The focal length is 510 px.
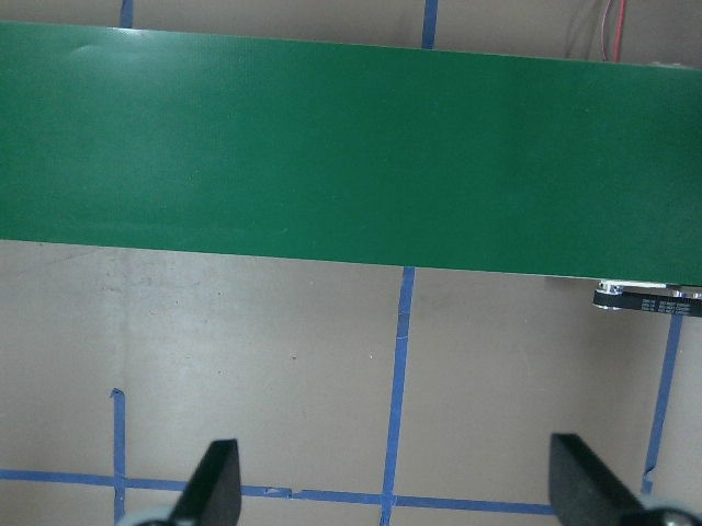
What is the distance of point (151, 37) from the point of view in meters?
0.335

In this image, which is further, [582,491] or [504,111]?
[504,111]

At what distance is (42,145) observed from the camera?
0.346 m

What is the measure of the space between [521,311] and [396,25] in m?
0.257

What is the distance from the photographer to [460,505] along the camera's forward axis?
464 mm

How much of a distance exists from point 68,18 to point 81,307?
0.234m

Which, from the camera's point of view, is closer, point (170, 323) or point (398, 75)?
point (398, 75)

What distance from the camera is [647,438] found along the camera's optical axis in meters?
0.456

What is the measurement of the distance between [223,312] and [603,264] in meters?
0.300

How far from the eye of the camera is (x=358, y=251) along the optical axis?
355 mm

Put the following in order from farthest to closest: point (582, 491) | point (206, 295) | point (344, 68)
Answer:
point (206, 295), point (344, 68), point (582, 491)

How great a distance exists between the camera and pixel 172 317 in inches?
17.15

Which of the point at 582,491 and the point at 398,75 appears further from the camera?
the point at 398,75

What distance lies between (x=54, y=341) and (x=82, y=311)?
0.038 m

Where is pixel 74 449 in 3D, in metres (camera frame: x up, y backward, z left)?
(-0.166, -0.453, 0.249)

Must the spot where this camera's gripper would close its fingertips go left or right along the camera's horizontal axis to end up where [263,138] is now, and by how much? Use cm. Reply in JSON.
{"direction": "left", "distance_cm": 7.2}

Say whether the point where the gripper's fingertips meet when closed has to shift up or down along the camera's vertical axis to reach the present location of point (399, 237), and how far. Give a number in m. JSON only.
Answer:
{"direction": "up", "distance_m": 0.077}

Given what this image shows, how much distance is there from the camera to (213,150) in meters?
0.347

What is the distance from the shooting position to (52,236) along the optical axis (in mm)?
354

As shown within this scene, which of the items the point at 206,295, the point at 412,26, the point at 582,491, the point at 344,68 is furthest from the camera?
the point at 206,295

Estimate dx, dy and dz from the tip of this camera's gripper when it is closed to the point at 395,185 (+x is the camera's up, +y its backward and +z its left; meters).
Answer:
(0.112, -0.189, -0.017)

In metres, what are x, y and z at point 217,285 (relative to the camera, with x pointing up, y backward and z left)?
(-0.018, -0.432, 0.114)

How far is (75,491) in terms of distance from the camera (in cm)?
45.9

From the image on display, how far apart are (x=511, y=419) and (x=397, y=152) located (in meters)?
0.263

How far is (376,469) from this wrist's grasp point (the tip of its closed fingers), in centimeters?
32.4

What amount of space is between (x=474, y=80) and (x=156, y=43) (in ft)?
0.695

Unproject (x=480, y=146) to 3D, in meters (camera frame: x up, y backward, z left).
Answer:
(0.080, -0.345, -0.087)
